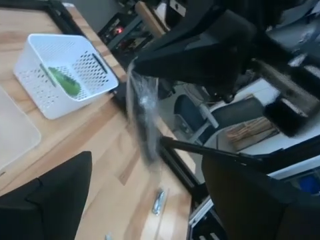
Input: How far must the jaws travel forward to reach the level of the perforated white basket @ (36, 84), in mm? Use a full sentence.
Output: Along the gripper's pointing direction, the perforated white basket @ (36, 84) lies ahead of the fingertips by 298 mm.
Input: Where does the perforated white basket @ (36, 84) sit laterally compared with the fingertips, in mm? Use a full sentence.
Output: Compared with the fingertips, the perforated white basket @ (36, 84) sits off to the side by 185 mm left.
